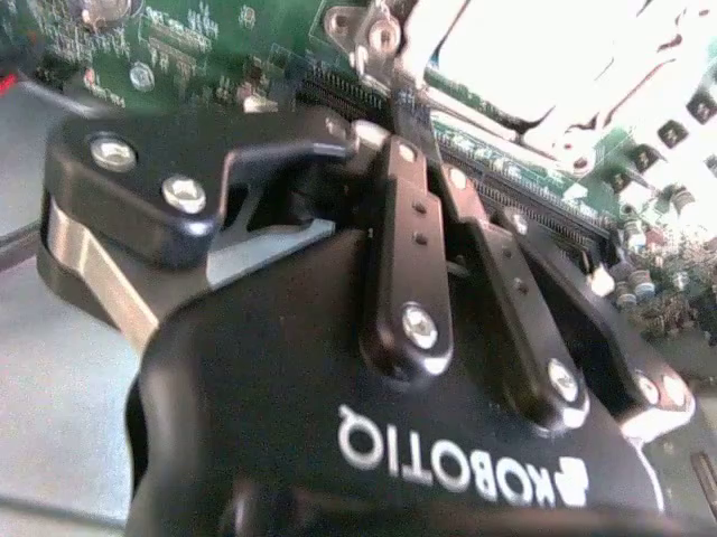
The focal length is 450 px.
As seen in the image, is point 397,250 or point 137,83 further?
point 137,83

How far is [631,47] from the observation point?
0.397 feet

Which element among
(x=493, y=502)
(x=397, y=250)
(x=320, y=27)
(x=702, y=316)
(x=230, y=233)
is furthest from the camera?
(x=702, y=316)

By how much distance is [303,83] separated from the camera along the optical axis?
142 mm

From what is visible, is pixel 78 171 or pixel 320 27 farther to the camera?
pixel 320 27

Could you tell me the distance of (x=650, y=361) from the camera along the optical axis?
0.088 metres

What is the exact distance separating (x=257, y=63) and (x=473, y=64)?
0.067 m

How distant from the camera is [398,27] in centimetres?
12.3

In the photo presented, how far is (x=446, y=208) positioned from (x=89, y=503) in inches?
3.91

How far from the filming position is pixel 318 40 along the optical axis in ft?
0.439

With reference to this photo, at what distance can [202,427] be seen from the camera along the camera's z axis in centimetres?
4.6

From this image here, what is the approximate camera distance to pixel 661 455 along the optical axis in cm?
17.7

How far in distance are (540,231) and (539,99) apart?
47mm

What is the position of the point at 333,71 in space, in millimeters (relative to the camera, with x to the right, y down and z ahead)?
(-8, -62, 140)

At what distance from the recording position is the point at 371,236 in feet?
0.278

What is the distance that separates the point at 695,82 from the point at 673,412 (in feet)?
0.352

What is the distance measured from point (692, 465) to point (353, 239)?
0.567 ft

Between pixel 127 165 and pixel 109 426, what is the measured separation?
6.5cm

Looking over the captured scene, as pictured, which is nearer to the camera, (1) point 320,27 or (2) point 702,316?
(1) point 320,27

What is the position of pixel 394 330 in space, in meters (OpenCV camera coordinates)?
(0.005, 0.008, 0.060)

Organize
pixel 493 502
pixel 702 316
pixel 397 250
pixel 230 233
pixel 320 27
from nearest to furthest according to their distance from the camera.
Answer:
pixel 493 502 < pixel 397 250 < pixel 230 233 < pixel 320 27 < pixel 702 316

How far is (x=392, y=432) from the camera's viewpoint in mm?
54

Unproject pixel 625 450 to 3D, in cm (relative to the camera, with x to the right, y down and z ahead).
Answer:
(4.3, 2.9, 7.0)
